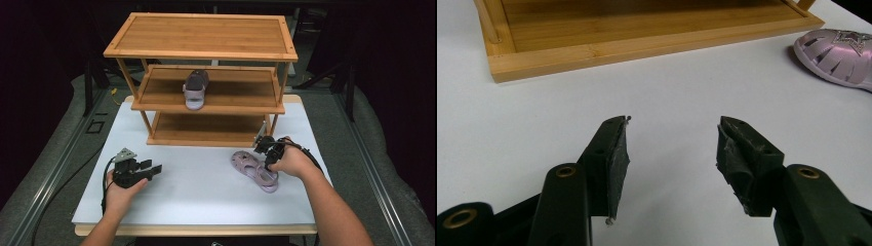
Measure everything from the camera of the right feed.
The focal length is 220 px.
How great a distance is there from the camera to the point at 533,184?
0.133 metres

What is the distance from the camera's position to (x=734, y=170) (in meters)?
0.080

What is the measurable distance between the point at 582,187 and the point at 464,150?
0.120 metres

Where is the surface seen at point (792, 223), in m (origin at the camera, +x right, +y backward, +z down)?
(0.040, -0.065, 0.030)

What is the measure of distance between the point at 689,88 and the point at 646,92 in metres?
0.044

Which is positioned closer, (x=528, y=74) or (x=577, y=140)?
(x=577, y=140)

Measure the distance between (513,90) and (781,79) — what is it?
0.885 feet

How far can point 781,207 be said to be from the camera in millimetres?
72

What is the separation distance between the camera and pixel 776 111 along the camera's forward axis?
0.222 metres

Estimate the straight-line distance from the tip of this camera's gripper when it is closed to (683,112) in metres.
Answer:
0.083

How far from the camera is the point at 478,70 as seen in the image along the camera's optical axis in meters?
0.172

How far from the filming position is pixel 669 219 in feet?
0.453

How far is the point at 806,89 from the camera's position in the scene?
0.840 ft

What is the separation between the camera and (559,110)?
167 millimetres

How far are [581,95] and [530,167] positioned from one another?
0.067m

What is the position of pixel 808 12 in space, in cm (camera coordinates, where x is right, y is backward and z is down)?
(25.9, -37.0, -18.5)

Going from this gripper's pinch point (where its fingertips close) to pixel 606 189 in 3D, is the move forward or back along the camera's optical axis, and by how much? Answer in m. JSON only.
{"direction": "back", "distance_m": 0.039}

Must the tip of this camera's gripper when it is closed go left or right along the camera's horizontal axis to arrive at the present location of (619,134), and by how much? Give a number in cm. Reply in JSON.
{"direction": "left", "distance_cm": 2.4}

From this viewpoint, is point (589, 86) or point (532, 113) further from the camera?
point (589, 86)

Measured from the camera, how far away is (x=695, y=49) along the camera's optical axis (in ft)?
0.824

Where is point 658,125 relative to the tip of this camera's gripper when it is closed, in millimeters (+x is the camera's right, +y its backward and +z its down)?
(-7, -65, -6)

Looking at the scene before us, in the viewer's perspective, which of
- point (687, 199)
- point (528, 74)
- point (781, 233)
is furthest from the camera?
point (528, 74)

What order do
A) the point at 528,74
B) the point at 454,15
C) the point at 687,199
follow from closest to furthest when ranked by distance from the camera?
the point at 687,199
the point at 528,74
the point at 454,15

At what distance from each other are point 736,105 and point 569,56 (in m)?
0.158

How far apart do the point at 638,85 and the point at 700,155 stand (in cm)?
8.2

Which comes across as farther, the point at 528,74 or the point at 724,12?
the point at 724,12

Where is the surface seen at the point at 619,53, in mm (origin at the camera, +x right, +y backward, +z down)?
(-33, -207, -65)
